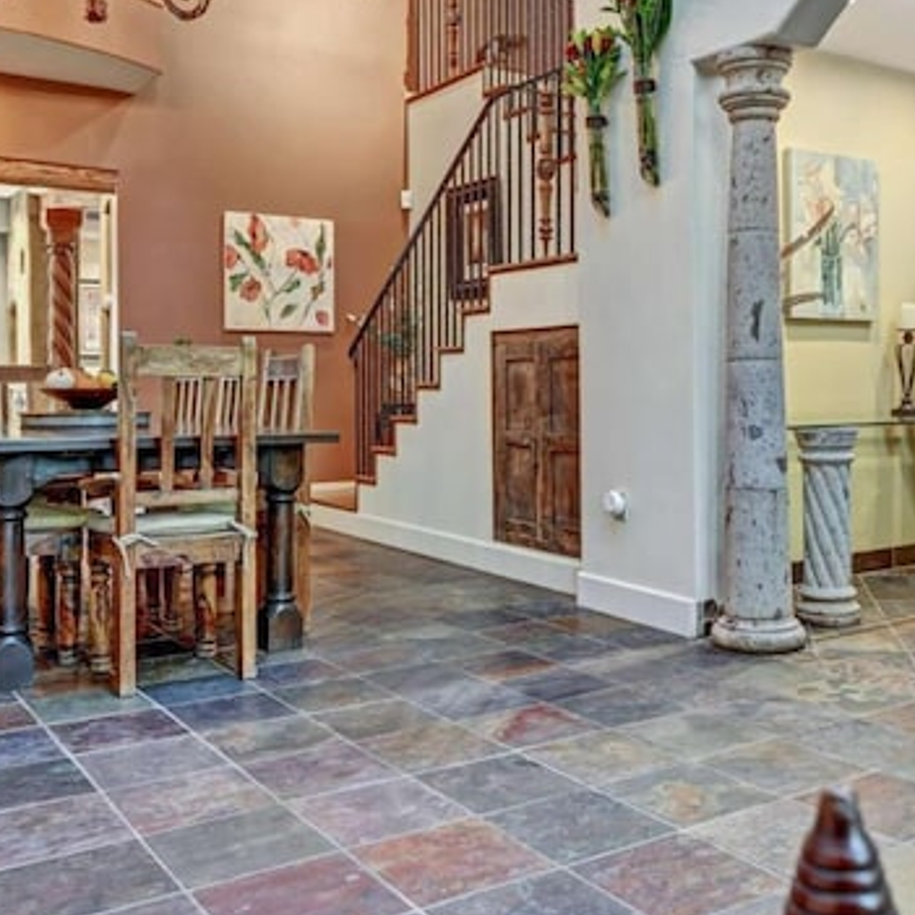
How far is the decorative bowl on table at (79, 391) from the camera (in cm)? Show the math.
Edges: (40, 385), (116, 393)
True size ≈ 30.5 cm
Size in pixels = √((116 - 40)² + (393 - 385)²) = 76 px
Focal length ≈ 1050 px
Distance from the camera = focal length × true size / size in pixels = 1050 × 30.5 / 76 = 421.4 cm
